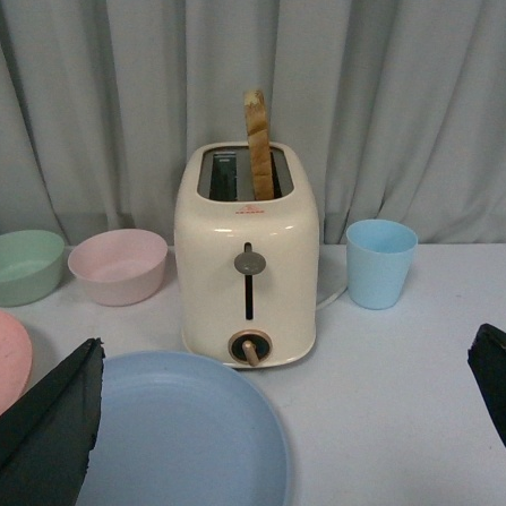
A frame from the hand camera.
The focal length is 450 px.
Tell me how wide the toaster is.
Answer: The width of the toaster is 11.9 centimetres.
Distance from the toaster @ (246, 251) to the blue plate @ (190, 437)?
Answer: As the crow flies, the blue plate @ (190, 437) to the toaster @ (246, 251) is 15.9 centimetres.
